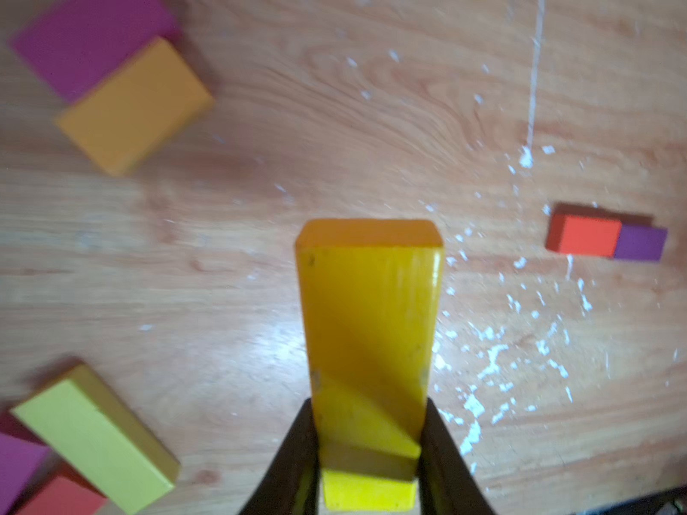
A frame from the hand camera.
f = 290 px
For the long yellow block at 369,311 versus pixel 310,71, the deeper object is pixel 310,71.
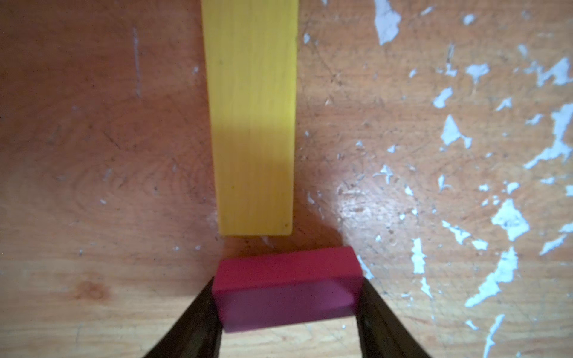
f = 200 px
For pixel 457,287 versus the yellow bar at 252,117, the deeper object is pixel 457,287.
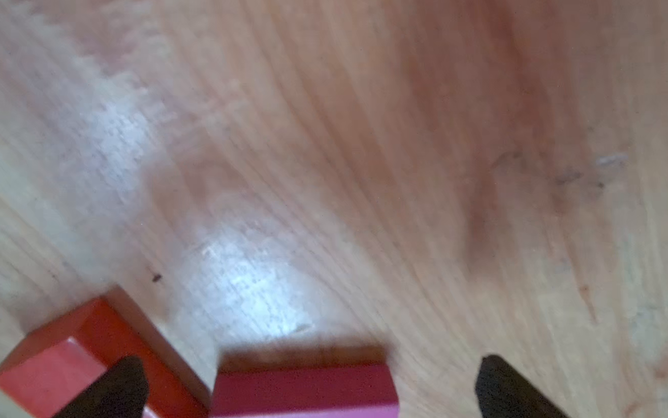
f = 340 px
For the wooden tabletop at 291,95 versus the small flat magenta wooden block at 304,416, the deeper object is the small flat magenta wooden block.
